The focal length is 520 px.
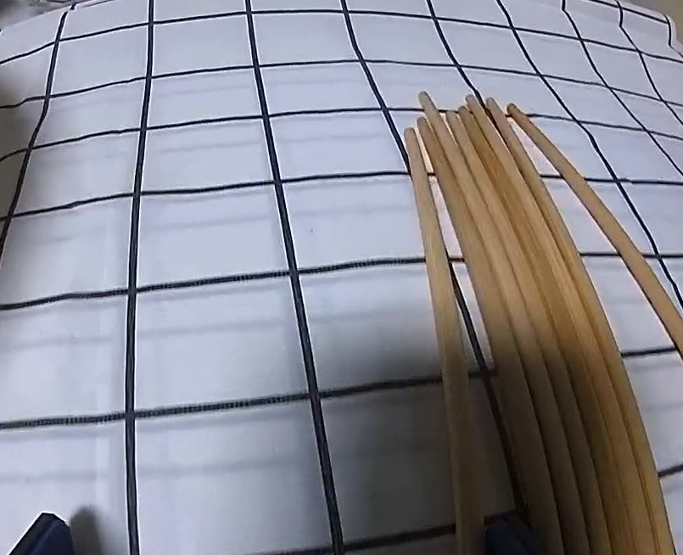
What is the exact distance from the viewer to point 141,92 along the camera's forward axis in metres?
0.205

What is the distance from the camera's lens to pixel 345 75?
220mm

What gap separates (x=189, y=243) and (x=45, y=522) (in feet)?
0.303

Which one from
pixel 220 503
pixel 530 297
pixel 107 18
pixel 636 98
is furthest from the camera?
pixel 636 98

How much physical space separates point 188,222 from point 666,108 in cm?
27.9

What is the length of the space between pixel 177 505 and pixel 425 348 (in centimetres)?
7.7

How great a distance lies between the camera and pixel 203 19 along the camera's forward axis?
0.229 meters

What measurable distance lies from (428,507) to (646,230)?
148mm

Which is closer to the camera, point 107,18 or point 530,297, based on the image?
point 530,297

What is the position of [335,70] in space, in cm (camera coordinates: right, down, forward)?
(-0.1, -9.3, 22.2)

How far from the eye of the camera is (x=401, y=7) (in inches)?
9.89

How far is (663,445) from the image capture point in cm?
13.2

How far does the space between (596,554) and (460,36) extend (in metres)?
0.242

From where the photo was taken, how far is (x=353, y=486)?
0.117m

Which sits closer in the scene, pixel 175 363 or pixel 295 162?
pixel 175 363

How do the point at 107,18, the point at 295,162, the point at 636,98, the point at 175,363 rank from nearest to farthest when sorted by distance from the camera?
the point at 175,363
the point at 295,162
the point at 107,18
the point at 636,98

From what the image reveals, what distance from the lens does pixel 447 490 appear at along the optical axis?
0.118 meters

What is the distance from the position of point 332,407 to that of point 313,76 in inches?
5.92

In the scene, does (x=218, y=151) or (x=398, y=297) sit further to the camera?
(x=218, y=151)

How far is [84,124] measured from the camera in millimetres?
189

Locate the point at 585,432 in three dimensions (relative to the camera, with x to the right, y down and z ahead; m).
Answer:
(0.068, 0.039, 0.128)

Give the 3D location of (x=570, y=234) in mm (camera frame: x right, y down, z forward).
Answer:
(83, -18, 177)

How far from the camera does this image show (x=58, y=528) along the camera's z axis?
3.55 inches
